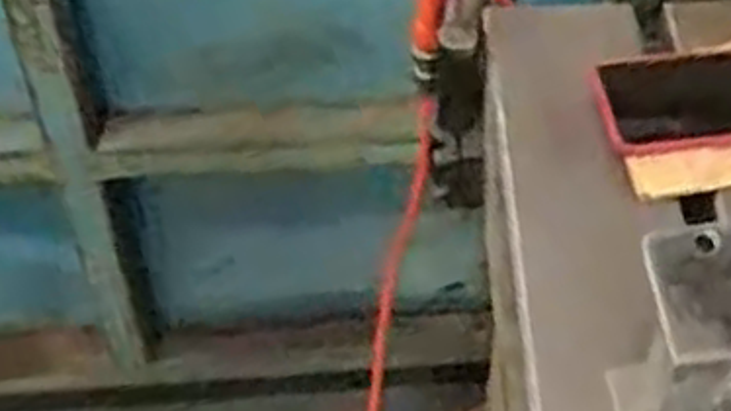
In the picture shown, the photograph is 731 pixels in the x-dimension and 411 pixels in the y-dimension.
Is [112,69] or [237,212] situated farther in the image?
[237,212]

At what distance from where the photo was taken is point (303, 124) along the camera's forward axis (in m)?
1.419

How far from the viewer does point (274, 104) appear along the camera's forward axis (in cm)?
140.1

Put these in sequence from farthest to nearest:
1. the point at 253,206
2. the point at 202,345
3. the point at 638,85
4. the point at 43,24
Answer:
the point at 202,345 > the point at 253,206 > the point at 43,24 > the point at 638,85

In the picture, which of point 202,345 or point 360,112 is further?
point 202,345

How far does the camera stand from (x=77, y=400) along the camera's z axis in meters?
1.761

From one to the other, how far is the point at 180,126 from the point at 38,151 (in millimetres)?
147

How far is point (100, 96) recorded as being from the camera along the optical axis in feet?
4.545

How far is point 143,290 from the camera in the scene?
1.604 metres

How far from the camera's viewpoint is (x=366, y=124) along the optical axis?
4.664ft

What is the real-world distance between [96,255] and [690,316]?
1077mm

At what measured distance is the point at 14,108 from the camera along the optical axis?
1.330m

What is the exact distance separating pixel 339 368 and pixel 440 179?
2.843ft

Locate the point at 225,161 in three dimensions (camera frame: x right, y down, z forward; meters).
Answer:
(-0.154, -0.050, 1.439)

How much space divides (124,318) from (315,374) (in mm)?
282

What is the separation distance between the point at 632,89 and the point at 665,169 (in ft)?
0.211

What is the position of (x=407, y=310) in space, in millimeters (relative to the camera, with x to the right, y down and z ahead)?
(56, 138, 1699)

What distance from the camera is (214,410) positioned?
1800 mm

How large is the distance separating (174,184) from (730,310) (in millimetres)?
953

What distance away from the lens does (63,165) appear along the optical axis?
1376 mm

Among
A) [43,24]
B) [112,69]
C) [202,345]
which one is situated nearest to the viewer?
[43,24]

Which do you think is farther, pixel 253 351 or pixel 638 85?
pixel 253 351

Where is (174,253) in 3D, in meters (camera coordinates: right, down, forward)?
(-0.225, 0.056, 1.555)
